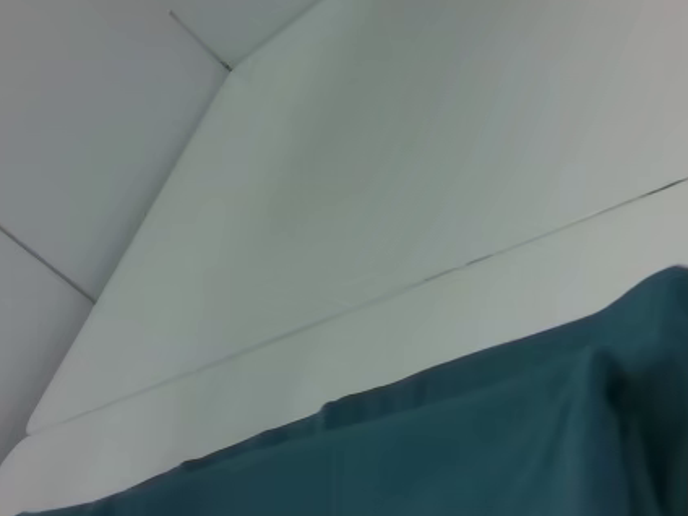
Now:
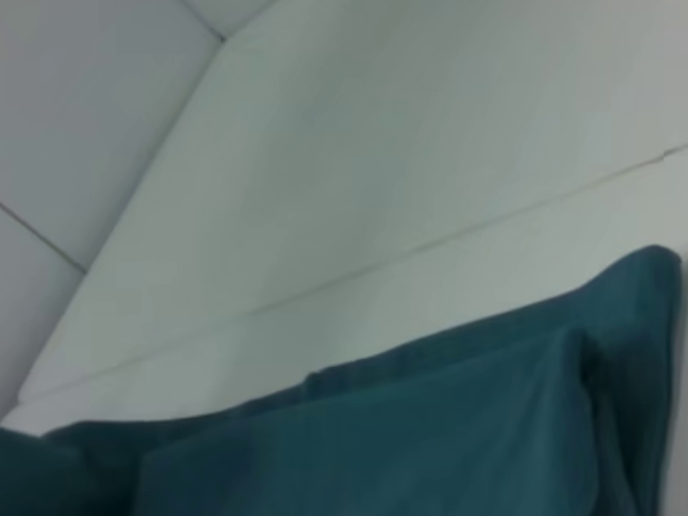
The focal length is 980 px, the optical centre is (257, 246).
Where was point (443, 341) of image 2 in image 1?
[463, 365]
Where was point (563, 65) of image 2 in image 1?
[575, 88]
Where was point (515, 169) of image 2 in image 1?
[529, 191]
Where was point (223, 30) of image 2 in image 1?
[228, 59]
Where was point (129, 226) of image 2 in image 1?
[137, 254]
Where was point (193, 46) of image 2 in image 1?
[199, 75]
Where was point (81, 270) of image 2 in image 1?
[90, 299]
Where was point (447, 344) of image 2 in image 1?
[466, 368]
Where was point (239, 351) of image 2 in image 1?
[253, 378]
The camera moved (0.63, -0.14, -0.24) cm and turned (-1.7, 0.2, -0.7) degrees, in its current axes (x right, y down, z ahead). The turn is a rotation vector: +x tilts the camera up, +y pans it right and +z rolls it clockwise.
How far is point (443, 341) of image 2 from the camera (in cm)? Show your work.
Match in image 1: (463, 365)
Lens distortion: small
With the camera's turn undone = (463, 365) rotated by (1.7, -0.2, 0.7) degrees = (457, 338)
Parallax in x = 457 − 443 = 14 px
Pixels from centre = 457 − 257 = 200 px
Depth = (focal length × move right − pixels from centre × move ahead) ÷ parallax = (980 × 0.63 − 200 × (-0.24)) ÷ 14 = (617.4 − (-48)) ÷ 14 = 665.4 ÷ 14 = 47.5 cm
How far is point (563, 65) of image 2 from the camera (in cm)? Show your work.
Match in image 1: (575, 88)
Lens distortion: small
With the camera's turn undone = (575, 88) rotated by (1.7, -0.2, 0.7) degrees = (575, 62)
Parallax in x = 575 − 563 = 12 px
Pixels from centre = 575 − 257 = 318 px
Depth = (focal length × move right − pixels from centre × move ahead) ÷ parallax = (980 × 0.63 − 318 × (-0.24)) ÷ 12 = (617.4 − (-76.32)) ÷ 12 = 693.72 ÷ 12 = 57.8 cm
